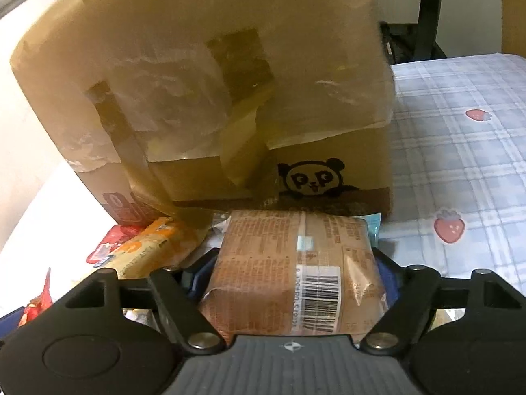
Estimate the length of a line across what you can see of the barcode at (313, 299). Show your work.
Actual span ≈ 1.7 cm
Edges: (294, 298), (341, 301)
Span in the image = √((341 − 294)² + (301 − 298)²) = 47 px
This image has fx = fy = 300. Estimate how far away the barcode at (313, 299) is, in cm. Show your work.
Distance from the camera = focal length × actual span / span in the image = 300 × 1.7 / 47 = 10.9 cm
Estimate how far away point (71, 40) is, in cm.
14.0
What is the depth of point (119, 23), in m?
0.13
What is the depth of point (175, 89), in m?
0.16
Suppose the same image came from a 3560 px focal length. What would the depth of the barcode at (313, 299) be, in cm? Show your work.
Distance from the camera = focal length × actual span / span in the image = 3560 × 1.7 / 47 = 128.8 cm
